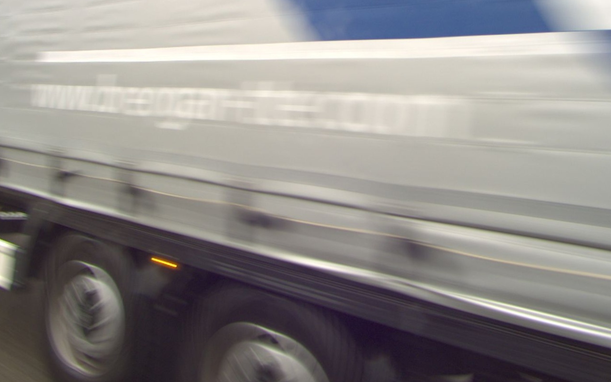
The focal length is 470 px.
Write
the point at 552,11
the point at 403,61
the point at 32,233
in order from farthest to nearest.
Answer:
the point at 32,233 > the point at 403,61 > the point at 552,11

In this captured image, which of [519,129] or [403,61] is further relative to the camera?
[403,61]

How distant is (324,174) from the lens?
1.73 m

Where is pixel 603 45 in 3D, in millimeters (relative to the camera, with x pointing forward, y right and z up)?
(1238, 807, 380)

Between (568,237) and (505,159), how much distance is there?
0.28 meters

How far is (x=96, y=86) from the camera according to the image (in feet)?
8.70

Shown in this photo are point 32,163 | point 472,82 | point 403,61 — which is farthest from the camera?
point 32,163

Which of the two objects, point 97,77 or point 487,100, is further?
point 97,77

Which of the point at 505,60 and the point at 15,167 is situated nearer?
the point at 505,60

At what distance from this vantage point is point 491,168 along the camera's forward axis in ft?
4.79

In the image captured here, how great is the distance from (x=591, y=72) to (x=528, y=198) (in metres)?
0.37

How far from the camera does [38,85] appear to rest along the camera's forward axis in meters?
2.80

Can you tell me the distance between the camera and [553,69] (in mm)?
1306

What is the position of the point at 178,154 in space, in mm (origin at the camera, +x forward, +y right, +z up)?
(2105, -563, 156)

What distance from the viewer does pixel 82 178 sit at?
8.46 feet

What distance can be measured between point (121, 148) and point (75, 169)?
35 cm

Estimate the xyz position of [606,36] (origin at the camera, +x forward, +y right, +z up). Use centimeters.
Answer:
(124, 82, 41)

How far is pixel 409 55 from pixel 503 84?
36cm

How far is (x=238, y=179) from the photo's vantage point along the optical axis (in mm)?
1976

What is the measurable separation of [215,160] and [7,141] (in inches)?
73.9

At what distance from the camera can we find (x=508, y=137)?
1.41 metres

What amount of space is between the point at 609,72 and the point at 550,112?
0.17 metres

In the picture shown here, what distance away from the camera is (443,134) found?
157 cm
